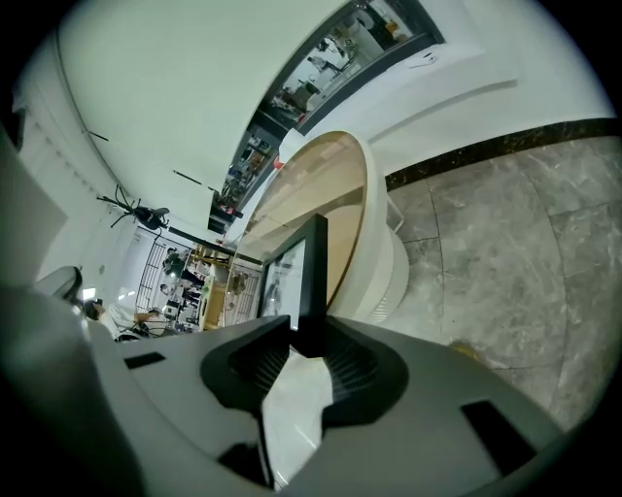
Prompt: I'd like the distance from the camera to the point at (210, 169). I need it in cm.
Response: 95.8

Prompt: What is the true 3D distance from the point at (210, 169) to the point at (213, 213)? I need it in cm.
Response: 118.1

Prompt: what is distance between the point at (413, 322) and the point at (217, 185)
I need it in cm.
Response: 162.6

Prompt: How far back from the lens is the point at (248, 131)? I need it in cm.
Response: 68.7

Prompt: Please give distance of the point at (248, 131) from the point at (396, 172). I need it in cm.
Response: 81.2

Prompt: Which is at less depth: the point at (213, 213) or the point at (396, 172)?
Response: point at (396, 172)

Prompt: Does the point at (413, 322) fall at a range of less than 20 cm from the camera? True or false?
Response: false

